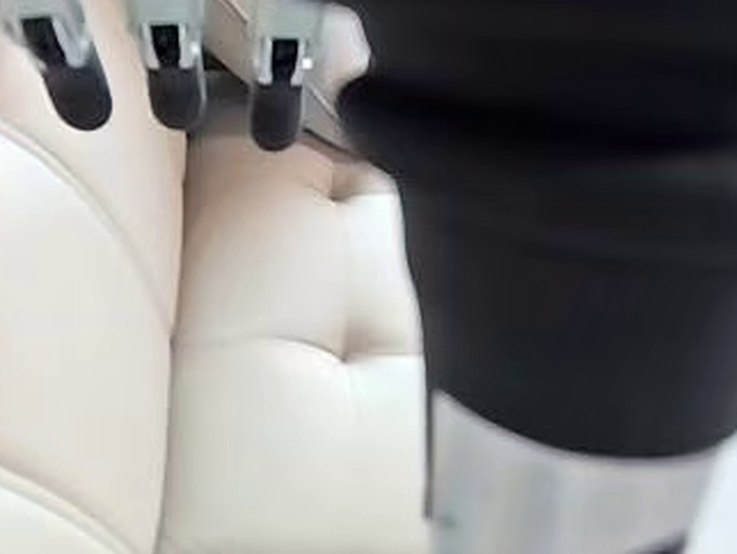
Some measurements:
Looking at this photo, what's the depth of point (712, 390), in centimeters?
6.2
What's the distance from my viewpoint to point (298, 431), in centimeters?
54.4
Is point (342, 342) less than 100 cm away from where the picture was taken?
yep
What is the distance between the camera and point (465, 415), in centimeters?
6.7
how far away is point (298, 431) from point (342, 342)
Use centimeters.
9.6
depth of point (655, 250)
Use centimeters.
5.3
